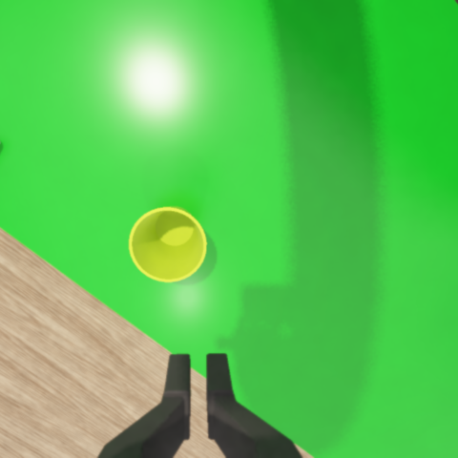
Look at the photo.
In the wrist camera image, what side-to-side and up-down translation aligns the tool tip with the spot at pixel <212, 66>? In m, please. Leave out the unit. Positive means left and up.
[-0.021, +0.204]
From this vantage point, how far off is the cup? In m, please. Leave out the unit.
0.429
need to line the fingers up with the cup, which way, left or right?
left
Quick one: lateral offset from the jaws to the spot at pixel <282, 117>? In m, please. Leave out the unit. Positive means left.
-0.120
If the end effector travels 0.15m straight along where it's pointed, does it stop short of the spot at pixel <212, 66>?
Yes
